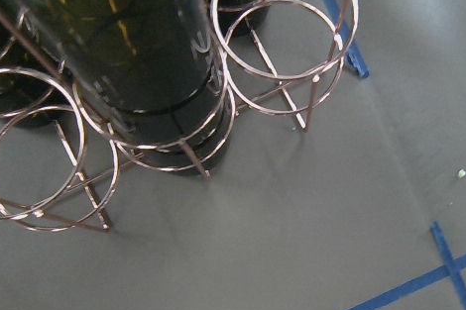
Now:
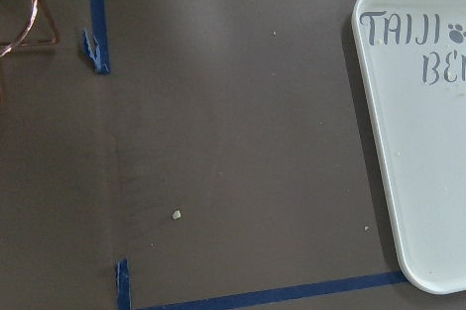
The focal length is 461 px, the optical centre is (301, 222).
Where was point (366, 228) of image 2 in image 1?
out of view
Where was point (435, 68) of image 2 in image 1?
out of view
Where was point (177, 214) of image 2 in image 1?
[462, 173]
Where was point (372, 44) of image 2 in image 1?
out of view
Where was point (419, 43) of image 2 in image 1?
out of view
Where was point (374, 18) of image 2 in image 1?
out of view
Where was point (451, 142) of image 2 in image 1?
out of view
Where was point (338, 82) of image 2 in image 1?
out of view
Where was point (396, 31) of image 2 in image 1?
out of view
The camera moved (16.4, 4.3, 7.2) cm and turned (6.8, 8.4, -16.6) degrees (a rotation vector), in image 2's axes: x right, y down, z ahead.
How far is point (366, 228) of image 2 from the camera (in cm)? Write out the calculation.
Match in image 1: out of view, so can't triangulate
Estimated depth ~ 36.9 cm
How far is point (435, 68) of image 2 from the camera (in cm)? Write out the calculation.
Match in image 1: out of view, so can't triangulate
Estimated depth ~ 40.9 cm
